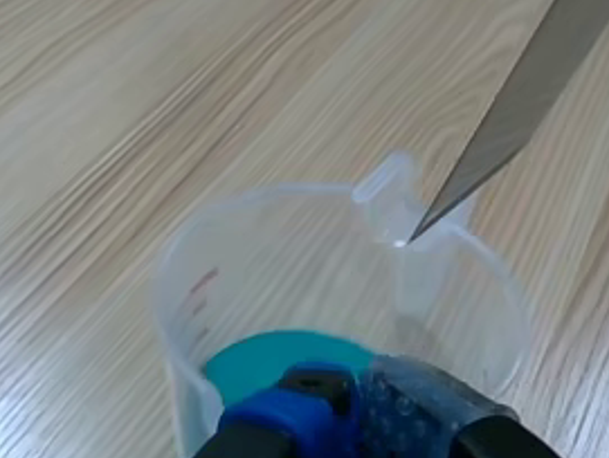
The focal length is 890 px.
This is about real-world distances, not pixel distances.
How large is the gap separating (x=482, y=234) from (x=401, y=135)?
7.1cm

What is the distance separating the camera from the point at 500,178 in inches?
16.70

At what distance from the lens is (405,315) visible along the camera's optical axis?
26.7cm

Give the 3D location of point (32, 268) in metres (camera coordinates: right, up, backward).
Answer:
(-0.102, -0.015, -0.332)

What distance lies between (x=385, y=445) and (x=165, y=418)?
0.197 m

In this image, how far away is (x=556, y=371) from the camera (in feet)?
1.116

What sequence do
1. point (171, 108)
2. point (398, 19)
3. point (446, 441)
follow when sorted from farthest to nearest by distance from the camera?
point (398, 19) > point (171, 108) > point (446, 441)

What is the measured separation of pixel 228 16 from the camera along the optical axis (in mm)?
486

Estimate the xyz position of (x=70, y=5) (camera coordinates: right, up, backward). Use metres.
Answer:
(-0.119, 0.112, -0.466)

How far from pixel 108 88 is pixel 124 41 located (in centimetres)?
4.0

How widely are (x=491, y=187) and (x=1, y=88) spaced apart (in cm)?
22.7

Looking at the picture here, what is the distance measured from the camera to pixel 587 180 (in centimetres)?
43.5

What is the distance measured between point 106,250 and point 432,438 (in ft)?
0.865

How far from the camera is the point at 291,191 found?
0.846 feet

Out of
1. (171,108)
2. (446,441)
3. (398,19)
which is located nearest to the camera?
(446,441)

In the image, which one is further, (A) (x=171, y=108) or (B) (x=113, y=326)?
(A) (x=171, y=108)

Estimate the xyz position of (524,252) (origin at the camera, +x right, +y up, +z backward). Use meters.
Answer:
(0.095, -0.011, -0.388)

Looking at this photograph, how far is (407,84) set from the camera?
1.539ft

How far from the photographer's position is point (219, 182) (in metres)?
0.387

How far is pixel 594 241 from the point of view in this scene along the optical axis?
0.403 meters

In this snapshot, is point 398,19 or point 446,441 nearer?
point 446,441

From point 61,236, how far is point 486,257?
0.176 m
